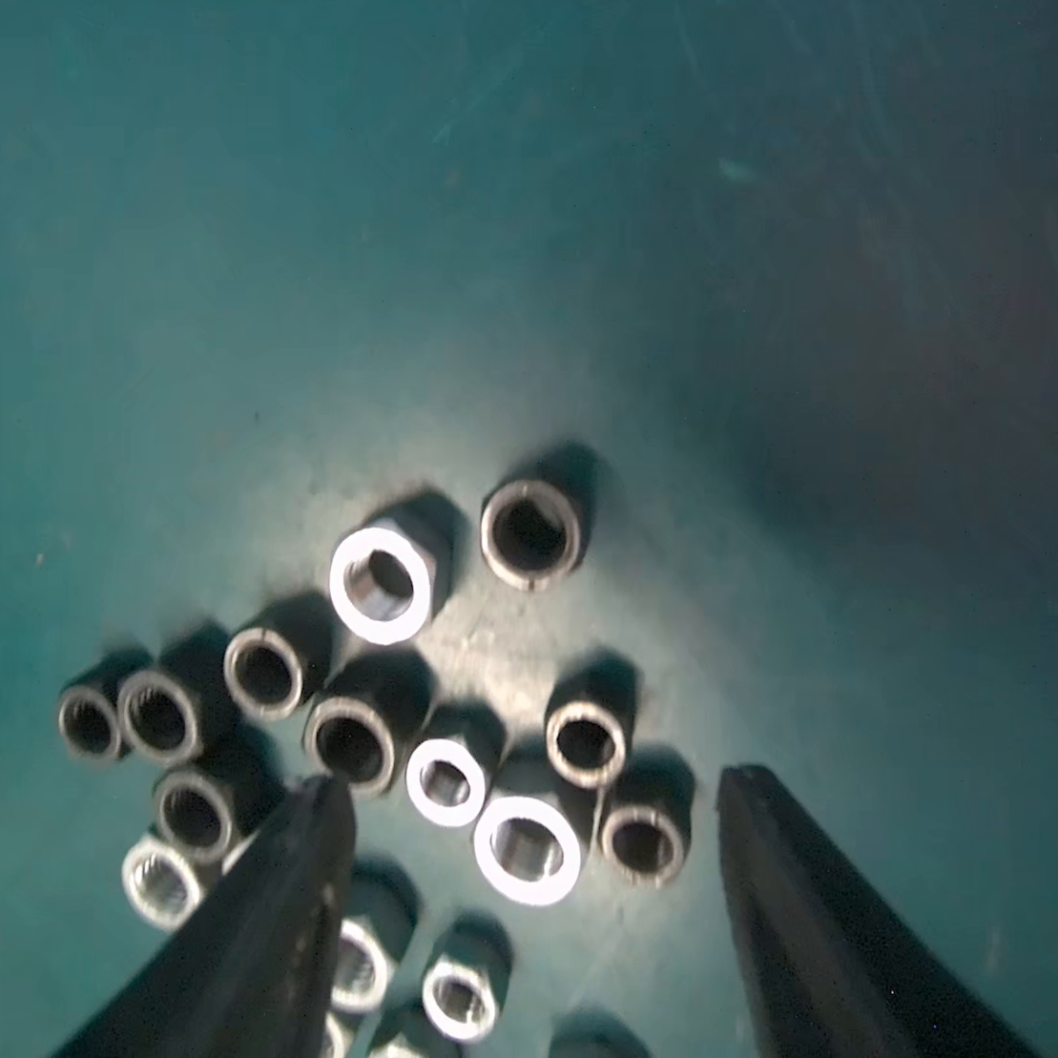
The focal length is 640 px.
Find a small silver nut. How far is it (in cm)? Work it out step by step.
Pixel: (466, 976)
Edge pixels: (427, 968), (502, 1004)
Size in the image = √((502 - 427)² + (1004 - 968)²) = 83 px
True size ≈ 1.9 cm
Distance = focal length × true size / size in the image = 640 × 1.9 / 83 = 14.7 cm
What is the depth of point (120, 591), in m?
0.167
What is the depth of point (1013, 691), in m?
0.121
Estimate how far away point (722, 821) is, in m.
0.098
